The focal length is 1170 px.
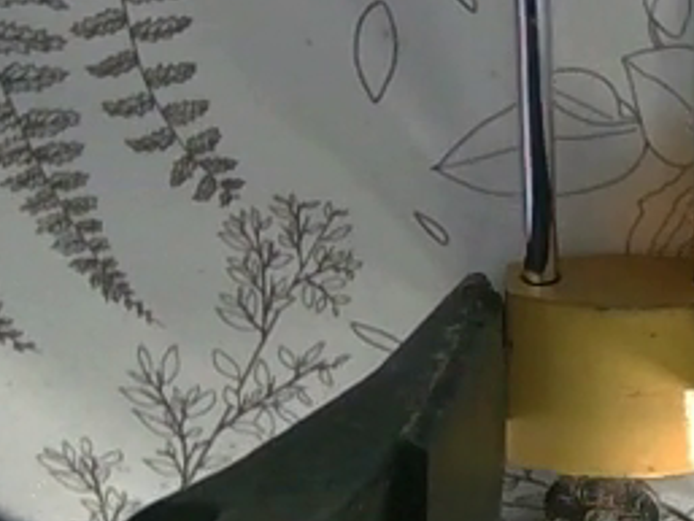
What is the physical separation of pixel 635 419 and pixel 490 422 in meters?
0.02

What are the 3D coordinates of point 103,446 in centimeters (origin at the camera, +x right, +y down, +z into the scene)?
(-3.3, 2.6, 18.0)

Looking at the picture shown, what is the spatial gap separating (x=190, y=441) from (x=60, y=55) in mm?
58

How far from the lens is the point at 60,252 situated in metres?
0.16

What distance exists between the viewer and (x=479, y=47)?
13.6 centimetres

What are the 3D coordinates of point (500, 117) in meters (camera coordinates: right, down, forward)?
(0.019, -0.017, 0.141)

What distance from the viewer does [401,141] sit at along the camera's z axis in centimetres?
14.5

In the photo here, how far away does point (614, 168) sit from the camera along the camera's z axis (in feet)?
0.46

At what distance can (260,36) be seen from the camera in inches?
5.59

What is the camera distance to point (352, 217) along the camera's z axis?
5.98 inches

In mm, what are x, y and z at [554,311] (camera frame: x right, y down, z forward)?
(25, 6, 139)

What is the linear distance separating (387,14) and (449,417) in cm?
5.4

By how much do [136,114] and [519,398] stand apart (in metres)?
0.06

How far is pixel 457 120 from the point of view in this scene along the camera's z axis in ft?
0.47

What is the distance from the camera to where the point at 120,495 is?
0.18 meters

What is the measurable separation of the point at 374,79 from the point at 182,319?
4.5cm

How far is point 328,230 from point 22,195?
38 mm

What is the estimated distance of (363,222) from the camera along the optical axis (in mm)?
152
